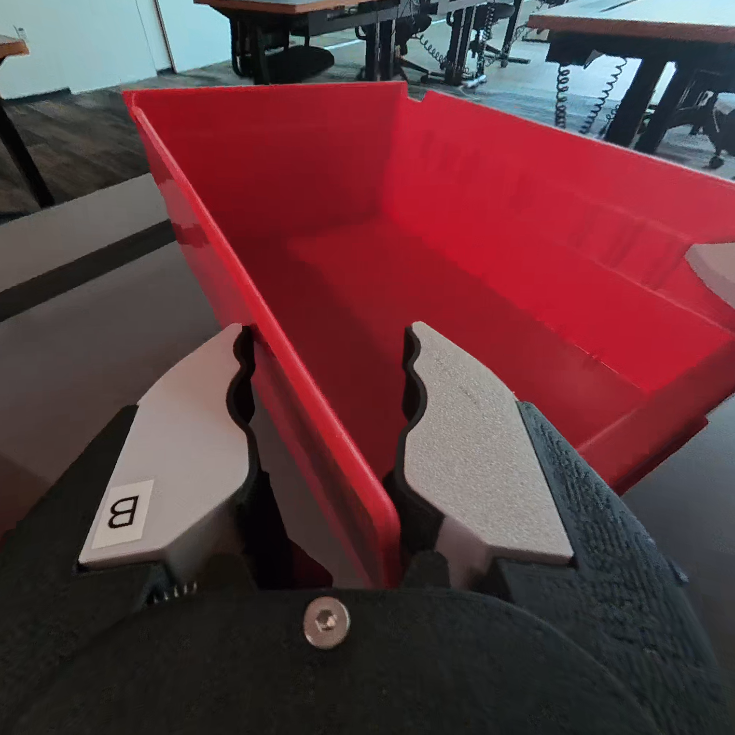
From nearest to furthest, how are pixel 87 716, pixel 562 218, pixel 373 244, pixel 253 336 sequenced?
pixel 87 716 → pixel 253 336 → pixel 562 218 → pixel 373 244

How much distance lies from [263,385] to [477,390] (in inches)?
3.56

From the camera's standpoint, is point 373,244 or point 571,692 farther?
point 373,244

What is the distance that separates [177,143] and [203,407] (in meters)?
0.234

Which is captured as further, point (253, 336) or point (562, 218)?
point (562, 218)

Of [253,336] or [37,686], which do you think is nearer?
[37,686]

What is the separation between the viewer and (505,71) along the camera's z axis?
3.943 meters

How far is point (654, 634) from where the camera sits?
0.186 ft

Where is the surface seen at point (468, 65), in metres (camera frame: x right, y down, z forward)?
(0.932, -2.907, 3.745)

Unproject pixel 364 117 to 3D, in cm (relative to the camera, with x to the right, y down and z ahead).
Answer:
(-0.5, -19.6, 29.7)

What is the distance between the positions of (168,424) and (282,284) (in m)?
0.205

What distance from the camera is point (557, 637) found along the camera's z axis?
0.170 feet

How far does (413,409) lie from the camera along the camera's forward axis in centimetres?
10.3

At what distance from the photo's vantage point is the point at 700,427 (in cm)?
16.0

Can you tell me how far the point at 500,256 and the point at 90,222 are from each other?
0.443 m

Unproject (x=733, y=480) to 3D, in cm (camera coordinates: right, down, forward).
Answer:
(20.2, 6.2, 24.4)

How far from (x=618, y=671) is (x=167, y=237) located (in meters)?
0.462

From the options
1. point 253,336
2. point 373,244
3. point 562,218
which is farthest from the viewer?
point 373,244

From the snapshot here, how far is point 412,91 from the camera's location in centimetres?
337.0

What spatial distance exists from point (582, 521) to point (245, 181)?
292 millimetres

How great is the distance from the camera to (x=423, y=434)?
3.33 inches

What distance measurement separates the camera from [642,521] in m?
0.223

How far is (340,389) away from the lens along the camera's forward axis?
216 mm
